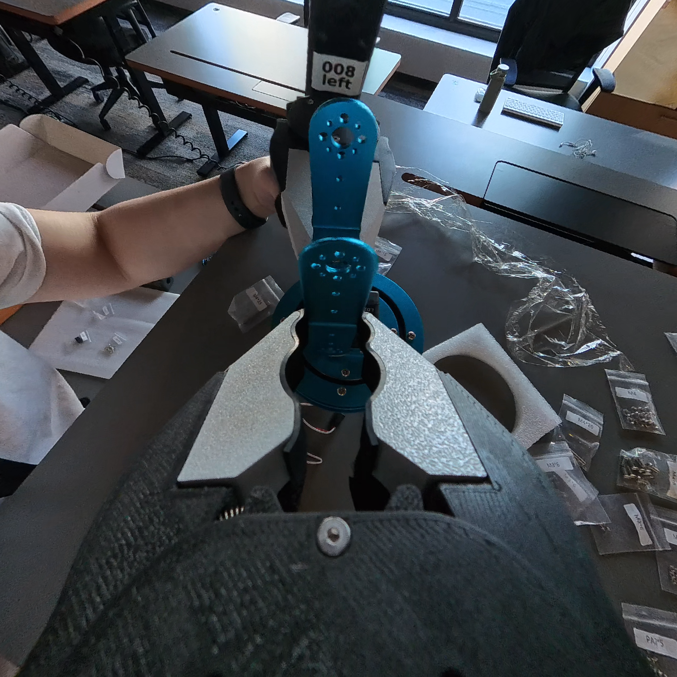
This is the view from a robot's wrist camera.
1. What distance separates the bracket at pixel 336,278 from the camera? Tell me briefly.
115 millimeters from the camera.
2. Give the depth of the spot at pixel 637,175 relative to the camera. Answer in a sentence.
It's roughly 1220 millimeters from the lens.
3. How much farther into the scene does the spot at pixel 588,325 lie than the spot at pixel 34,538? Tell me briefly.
Roughly 96 millimeters.
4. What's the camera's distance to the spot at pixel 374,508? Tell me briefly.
240 millimeters.
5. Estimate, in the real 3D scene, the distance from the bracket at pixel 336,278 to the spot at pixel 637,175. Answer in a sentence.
The distance is about 1826 millimeters.
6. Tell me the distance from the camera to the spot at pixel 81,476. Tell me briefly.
239 millimeters from the camera.
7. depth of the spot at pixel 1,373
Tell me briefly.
Roughly 274 millimeters.
